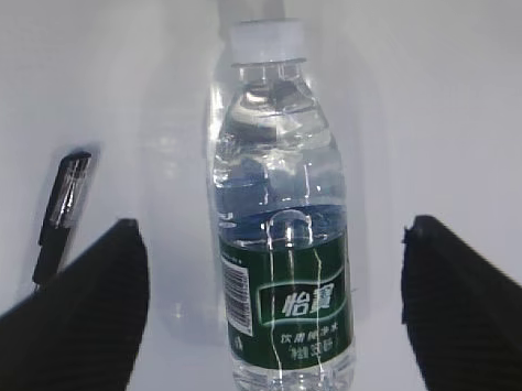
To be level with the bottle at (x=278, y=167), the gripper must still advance 102 mm.
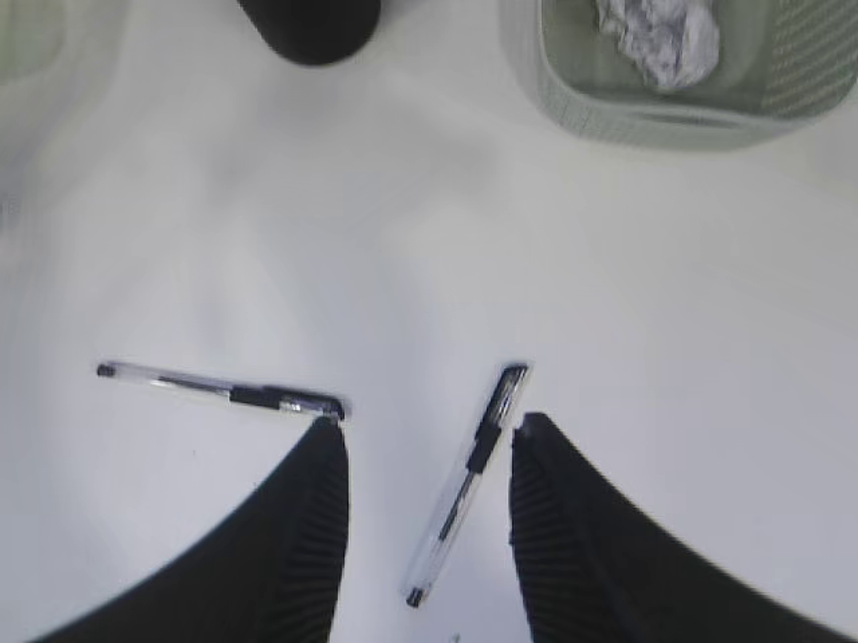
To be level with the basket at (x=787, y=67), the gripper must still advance 285 mm.
